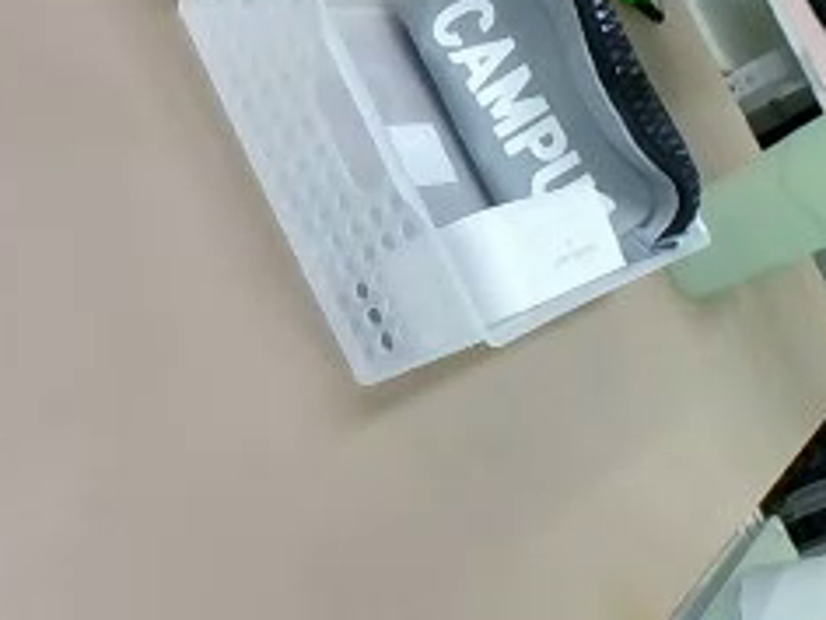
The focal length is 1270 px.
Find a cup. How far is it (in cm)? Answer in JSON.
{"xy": [824, 190], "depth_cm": 79.4}
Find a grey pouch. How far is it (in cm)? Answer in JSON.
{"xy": [519, 36], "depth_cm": 68.7}
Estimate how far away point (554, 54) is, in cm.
68.6
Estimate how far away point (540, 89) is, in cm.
69.8
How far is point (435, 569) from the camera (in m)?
0.539
